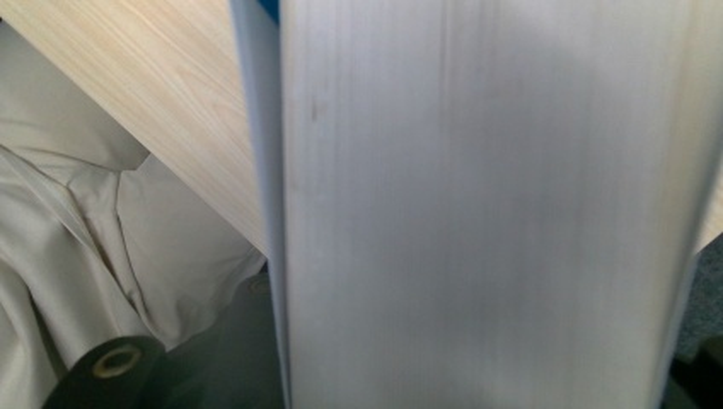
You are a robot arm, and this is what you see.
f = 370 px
Q: Say how far the surface at (69, 181) is from the surface at (41, 26).
[A] 32.5cm [B] 15.4cm
A: B
Q: Of the two, the surface at (188, 121) and the surface at (70, 200), which is closest to the camera?
[A] the surface at (70, 200) [B] the surface at (188, 121)
A: B
Q: Does the surface at (69, 181) appear deeper in the image than the surface at (41, 26)?
[A] Yes [B] No
A: A
Q: How much farther away does the surface at (101, 132) sit than the surface at (133, 28)?
[A] 40.7cm [B] 11.6cm [C] 21.7cm
A: B
Q: I'd like to know the distance between the surface at (70, 200) and the surface at (133, 28).
[A] 49.9cm [B] 19.6cm [C] 31.3cm
A: B
Q: Camera-to-surface at (183, 157) range?
[A] 32.6cm [B] 58.8cm
A: A
